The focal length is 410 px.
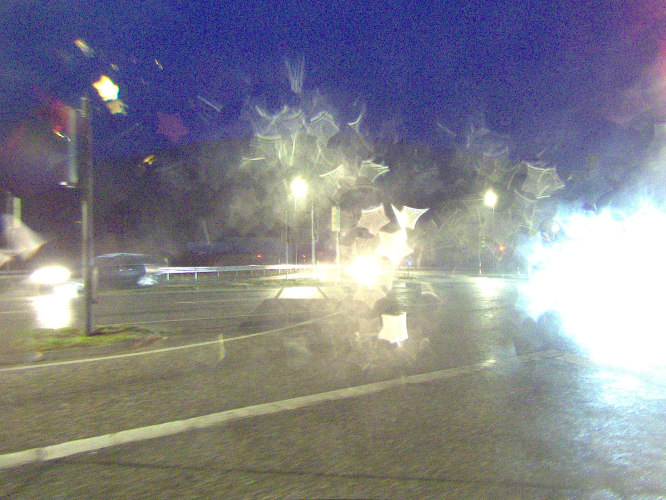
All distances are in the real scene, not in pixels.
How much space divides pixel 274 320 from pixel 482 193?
30.2 meters

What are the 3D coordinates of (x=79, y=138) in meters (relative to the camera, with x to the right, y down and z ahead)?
(-3.96, -1.67, 6.52)

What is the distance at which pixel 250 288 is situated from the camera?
48.2ft

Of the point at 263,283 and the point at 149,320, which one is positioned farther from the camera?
the point at 263,283

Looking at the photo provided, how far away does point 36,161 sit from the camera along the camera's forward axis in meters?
6.20

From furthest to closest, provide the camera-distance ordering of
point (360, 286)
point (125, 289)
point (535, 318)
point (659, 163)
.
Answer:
point (659, 163) > point (360, 286) > point (125, 289) > point (535, 318)

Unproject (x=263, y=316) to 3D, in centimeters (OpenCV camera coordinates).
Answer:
(-151, 138, 894)

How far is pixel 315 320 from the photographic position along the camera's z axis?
8394 mm

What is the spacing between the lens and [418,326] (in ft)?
26.3

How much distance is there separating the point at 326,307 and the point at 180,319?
3.47 meters

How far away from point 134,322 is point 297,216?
12.9m

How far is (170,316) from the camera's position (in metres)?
8.70

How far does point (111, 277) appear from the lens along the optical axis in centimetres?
1578

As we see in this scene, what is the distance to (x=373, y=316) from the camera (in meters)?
9.02

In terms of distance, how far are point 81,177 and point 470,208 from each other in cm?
3247

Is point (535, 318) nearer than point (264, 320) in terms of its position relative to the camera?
No

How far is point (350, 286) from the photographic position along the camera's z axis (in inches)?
625

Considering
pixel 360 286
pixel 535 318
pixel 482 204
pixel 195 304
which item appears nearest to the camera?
pixel 535 318

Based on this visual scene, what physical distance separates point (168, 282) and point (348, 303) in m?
7.96

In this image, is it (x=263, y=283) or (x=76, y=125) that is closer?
(x=76, y=125)

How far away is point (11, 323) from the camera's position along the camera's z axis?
783cm

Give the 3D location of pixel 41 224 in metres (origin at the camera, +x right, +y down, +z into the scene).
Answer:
(-16.18, -1.35, 23.19)

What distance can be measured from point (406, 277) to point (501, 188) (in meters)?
14.4
